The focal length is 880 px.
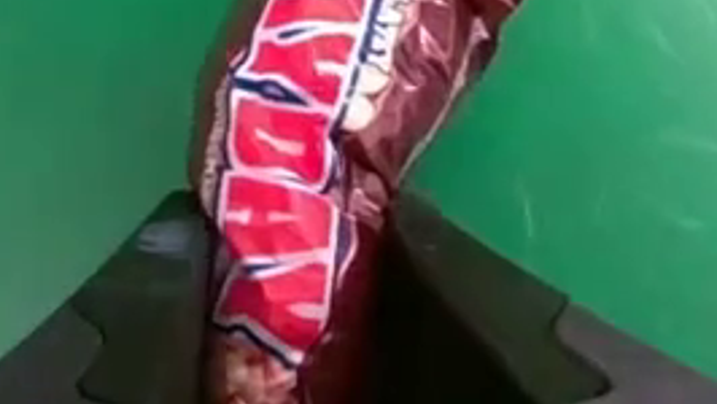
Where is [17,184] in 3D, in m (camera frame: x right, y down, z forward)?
(-0.049, -0.002, 0.119)

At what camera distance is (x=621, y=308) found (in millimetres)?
124

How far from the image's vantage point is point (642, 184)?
0.132m

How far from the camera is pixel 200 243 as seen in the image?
0.087m

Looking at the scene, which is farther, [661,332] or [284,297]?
[661,332]

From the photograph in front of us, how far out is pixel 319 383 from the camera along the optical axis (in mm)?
91

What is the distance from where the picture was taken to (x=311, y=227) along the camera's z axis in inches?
3.63

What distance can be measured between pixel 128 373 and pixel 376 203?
0.040 metres

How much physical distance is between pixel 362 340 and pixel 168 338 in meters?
0.031

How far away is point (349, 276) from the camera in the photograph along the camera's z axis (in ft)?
0.304

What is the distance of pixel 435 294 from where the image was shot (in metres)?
0.082

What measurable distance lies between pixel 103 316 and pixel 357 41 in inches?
1.70

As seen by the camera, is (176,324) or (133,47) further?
(133,47)

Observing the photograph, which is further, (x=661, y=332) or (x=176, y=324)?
(x=661, y=332)

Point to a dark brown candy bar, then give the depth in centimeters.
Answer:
(335,125), 9.4 centimeters

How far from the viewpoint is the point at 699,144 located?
0.135m

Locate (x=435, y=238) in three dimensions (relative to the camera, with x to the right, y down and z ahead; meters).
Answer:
(0.007, 0.003, 0.092)
